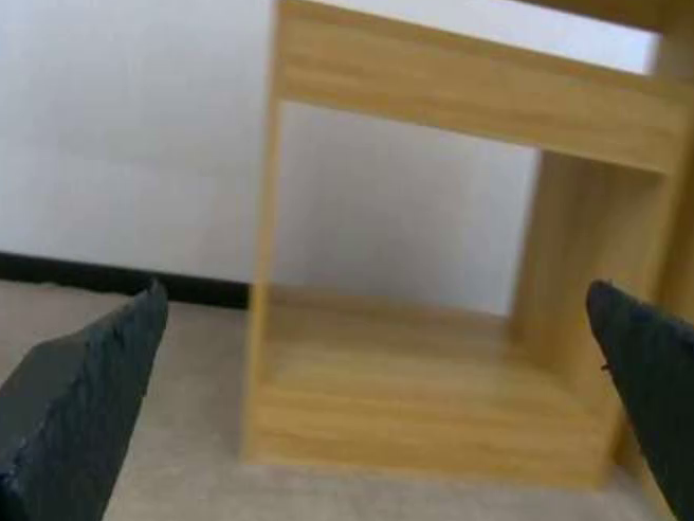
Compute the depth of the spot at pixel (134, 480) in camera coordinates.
approx. 27 inches
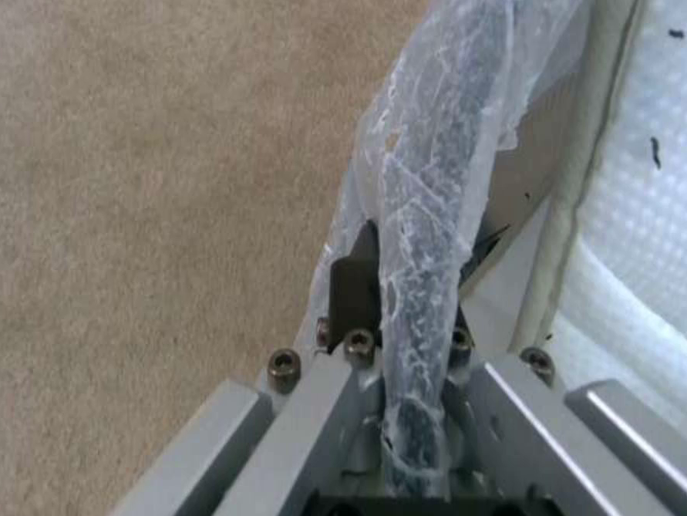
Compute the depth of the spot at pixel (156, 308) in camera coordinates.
approx. 15 inches
